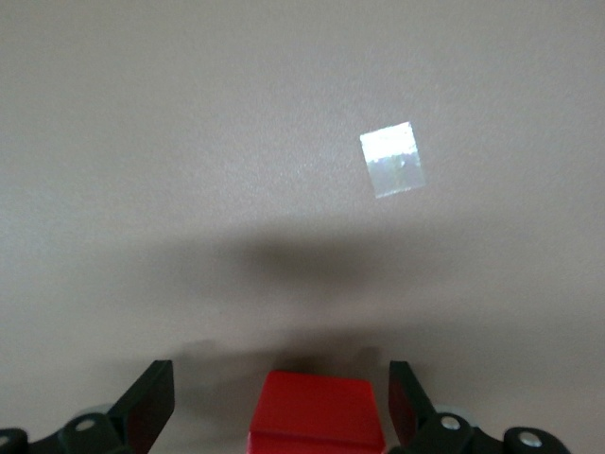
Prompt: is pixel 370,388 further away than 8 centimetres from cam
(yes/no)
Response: yes

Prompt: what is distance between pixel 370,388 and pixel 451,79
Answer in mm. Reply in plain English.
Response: The distance separating pixel 370,388 and pixel 451,79 is roughly 144 millimetres.

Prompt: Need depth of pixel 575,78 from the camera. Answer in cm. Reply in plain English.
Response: In camera coordinates, pixel 575,78 has a depth of 16.3 centimetres.

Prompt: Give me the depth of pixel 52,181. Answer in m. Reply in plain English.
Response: The camera is separated from pixel 52,181 by 0.174 metres.

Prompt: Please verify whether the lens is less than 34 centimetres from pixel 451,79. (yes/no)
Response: yes

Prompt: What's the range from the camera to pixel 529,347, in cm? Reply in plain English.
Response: In this image, the depth of pixel 529,347 is roughly 17.0 centimetres.

